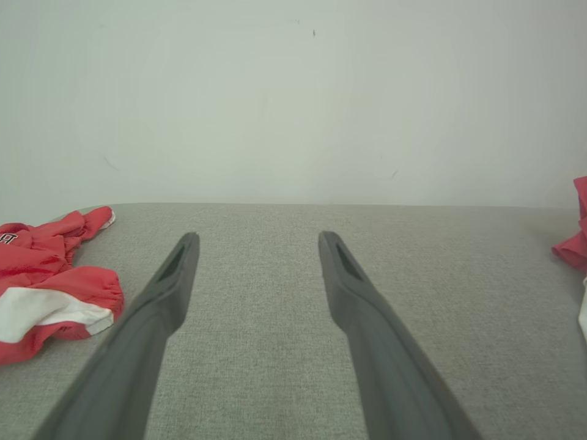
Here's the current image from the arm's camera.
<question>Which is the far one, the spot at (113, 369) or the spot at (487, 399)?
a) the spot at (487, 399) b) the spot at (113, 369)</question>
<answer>a</answer>
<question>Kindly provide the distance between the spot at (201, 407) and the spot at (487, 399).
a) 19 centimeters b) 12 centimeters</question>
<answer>a</answer>
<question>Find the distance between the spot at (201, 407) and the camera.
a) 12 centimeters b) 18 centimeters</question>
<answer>b</answer>
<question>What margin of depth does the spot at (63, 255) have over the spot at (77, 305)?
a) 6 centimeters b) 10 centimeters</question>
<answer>a</answer>
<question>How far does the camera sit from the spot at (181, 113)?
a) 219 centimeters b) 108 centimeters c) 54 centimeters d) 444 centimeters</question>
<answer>c</answer>
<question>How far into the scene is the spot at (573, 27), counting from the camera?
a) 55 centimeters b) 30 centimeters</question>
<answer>a</answer>
